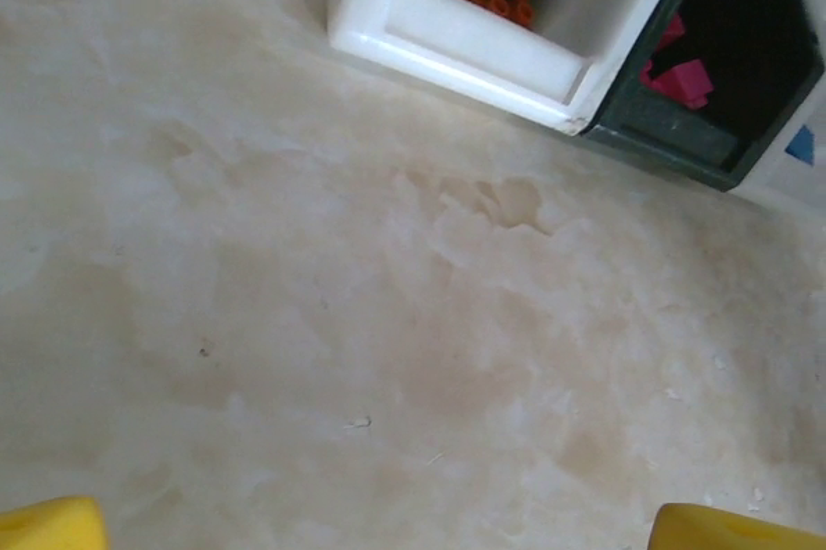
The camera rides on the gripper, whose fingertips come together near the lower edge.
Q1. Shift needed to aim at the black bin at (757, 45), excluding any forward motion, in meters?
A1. 0.200 m right / 0.082 m up

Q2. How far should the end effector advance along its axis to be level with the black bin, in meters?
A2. 0.255 m

